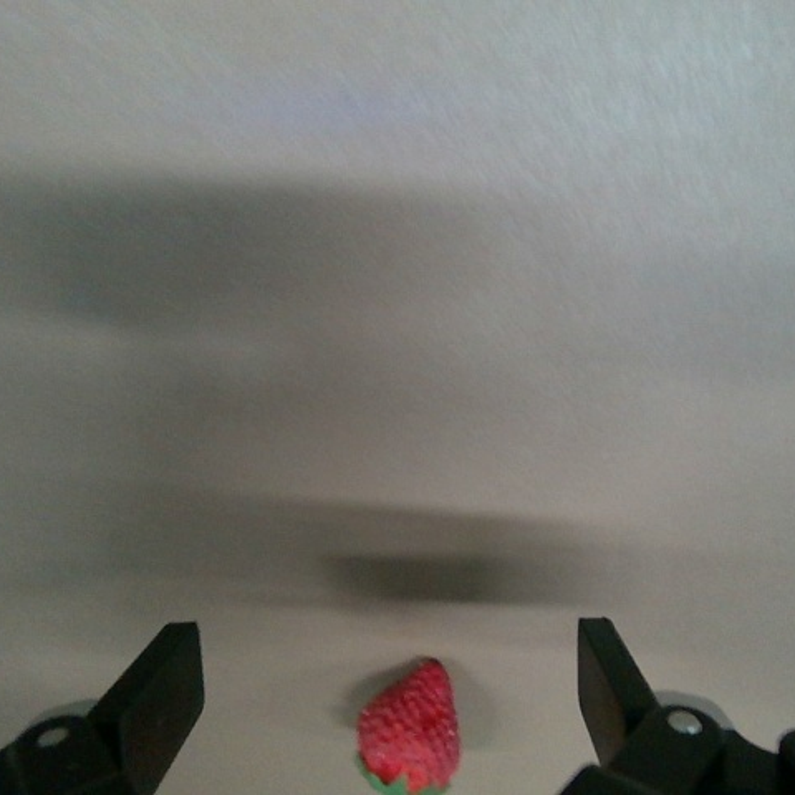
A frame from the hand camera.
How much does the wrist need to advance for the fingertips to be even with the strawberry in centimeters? 2.1 centimeters
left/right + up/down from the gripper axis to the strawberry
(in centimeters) 0.4 centimeters to the right / 4.1 centimeters down
